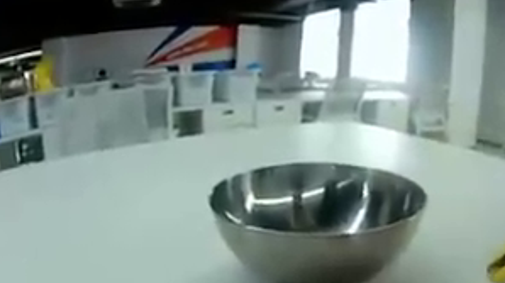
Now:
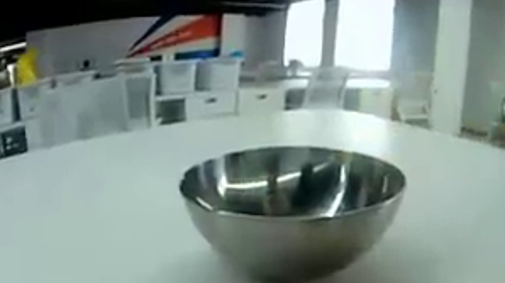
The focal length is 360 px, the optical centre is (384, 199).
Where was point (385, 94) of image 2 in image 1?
[401, 105]
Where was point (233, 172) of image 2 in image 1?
[259, 187]
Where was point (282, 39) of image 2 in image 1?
[297, 51]
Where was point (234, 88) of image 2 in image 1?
[252, 100]
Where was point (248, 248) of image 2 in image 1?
[274, 262]
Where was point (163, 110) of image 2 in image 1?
[180, 121]
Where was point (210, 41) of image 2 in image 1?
[227, 52]
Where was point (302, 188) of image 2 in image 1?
[326, 204]
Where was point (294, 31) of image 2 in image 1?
[309, 42]
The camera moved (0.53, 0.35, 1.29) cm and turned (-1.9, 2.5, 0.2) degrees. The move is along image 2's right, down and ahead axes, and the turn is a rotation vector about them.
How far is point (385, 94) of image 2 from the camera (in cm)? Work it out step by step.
In image 1: (401, 105)
Lens distortion: small
Corrected for the turn = (401, 105) rotated by (1.9, -2.5, -0.2) degrees = (385, 92)
Shift in y = 92 - 94 = -2 px, too small to triangulate
Depth ≈ 331.5 cm
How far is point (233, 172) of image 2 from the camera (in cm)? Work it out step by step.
In image 1: (259, 187)
Lens distortion: too large to triangulate
Depth ≈ 33.2 cm
